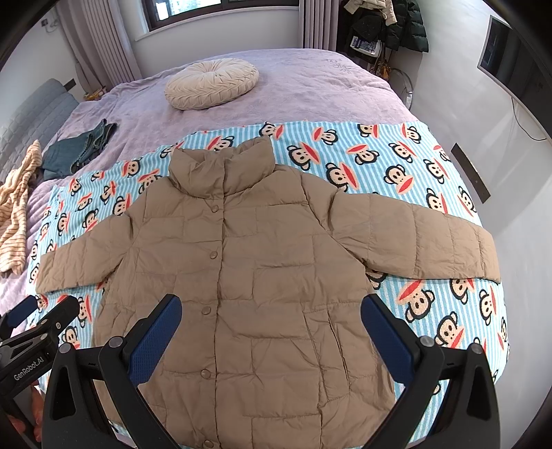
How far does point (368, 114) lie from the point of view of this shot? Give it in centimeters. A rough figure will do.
It's roughly 54 centimeters from the lens.

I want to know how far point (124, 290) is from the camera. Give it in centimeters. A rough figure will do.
34 centimeters from the camera.

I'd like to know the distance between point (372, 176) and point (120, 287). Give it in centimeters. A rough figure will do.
Close to 59 centimeters.

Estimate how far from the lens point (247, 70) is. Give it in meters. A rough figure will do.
Looks like 0.59 meters.

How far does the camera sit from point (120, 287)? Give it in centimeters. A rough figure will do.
I'd estimate 34 centimeters.

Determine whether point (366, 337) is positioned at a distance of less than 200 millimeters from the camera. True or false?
False

